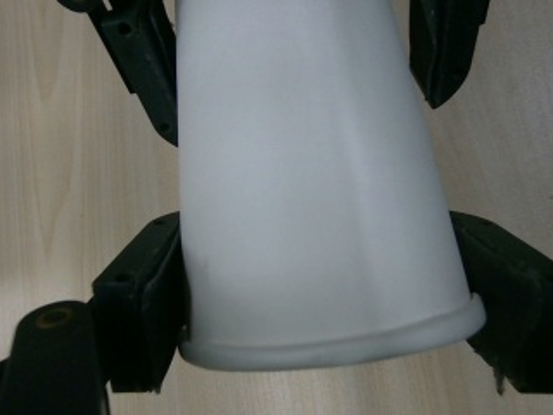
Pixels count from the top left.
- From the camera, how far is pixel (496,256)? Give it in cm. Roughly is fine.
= 7
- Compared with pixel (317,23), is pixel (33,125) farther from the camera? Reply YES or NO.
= YES
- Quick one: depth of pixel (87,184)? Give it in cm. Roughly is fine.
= 20
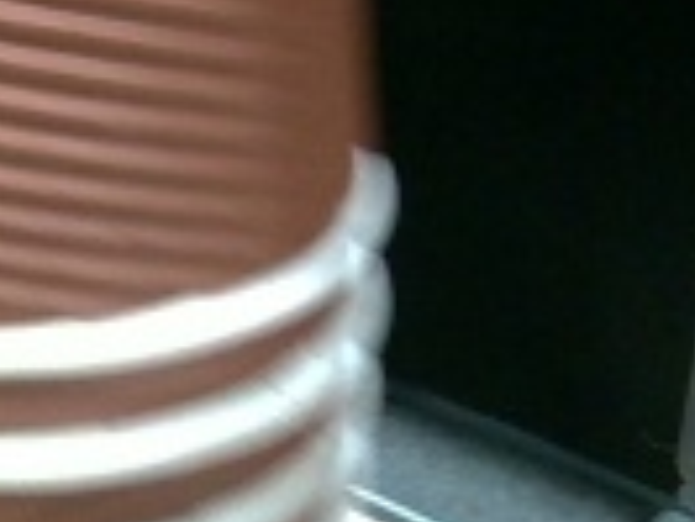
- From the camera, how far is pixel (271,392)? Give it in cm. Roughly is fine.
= 13
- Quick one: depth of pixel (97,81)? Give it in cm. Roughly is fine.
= 10
